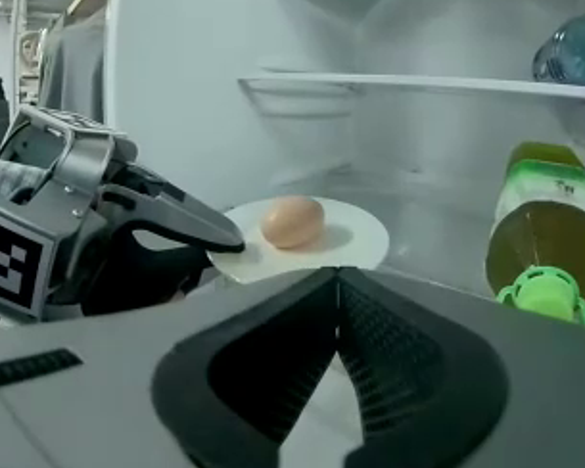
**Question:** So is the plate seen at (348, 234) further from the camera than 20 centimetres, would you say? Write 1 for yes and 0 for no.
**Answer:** 1

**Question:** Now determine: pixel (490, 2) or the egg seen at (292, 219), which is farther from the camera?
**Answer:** The farther one is pixel (490, 2).

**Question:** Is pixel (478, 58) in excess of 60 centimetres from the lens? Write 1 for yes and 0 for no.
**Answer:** 0

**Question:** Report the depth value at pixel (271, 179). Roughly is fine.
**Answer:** Estimated at 43 centimetres.

